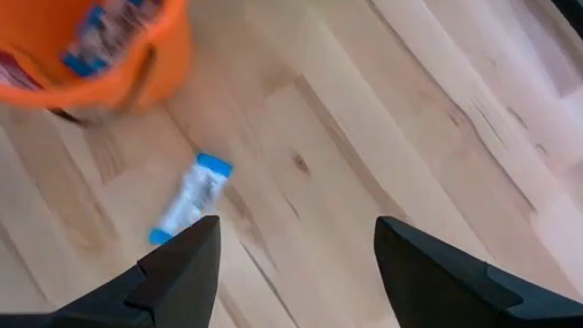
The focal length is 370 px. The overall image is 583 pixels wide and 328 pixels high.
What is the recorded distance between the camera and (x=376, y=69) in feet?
1.146

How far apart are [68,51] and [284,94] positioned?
19.8 centimetres

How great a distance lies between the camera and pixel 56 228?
32.9cm

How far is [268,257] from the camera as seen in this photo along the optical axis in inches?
12.98

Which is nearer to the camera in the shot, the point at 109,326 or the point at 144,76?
the point at 109,326

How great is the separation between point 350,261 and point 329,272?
20 mm

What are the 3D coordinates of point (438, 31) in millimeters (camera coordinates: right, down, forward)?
(135, -122, 353)

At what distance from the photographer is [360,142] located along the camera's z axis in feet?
1.121

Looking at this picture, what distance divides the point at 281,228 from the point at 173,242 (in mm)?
252

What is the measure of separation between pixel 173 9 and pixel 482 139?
28.0cm

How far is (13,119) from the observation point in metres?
0.340

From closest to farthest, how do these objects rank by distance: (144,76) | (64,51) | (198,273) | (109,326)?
1. (109,326)
2. (198,273)
3. (144,76)
4. (64,51)

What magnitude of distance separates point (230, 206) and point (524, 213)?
261 mm

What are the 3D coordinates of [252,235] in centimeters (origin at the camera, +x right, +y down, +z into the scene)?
(-3.5, 6.4, 33.2)

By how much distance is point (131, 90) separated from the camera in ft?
0.753

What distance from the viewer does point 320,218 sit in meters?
0.334

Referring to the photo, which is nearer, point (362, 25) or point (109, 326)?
point (109, 326)

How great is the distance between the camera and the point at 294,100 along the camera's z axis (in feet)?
1.133

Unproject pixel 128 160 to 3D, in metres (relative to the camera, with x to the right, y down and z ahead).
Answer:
(-0.151, -0.003, 0.337)

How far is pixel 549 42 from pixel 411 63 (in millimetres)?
127

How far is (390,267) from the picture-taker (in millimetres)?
97

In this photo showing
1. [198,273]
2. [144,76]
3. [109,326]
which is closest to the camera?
[109,326]

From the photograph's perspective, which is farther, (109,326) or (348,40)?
(348,40)
